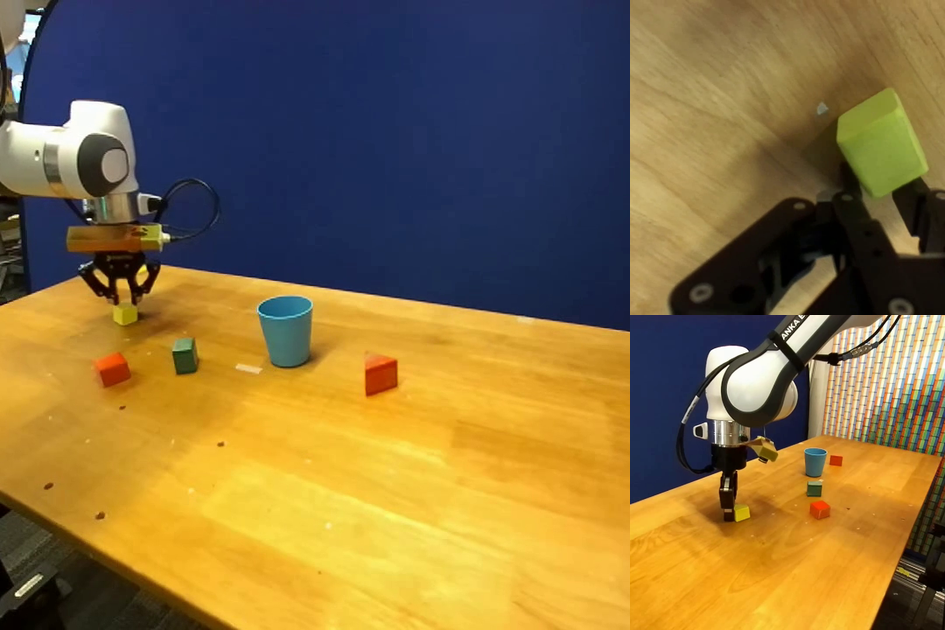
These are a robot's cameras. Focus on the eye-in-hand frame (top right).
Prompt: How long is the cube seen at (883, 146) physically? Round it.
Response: approx. 4 centimetres

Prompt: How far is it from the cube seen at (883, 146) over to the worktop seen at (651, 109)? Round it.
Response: approx. 11 centimetres

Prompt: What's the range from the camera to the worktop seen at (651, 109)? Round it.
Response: approx. 15 centimetres

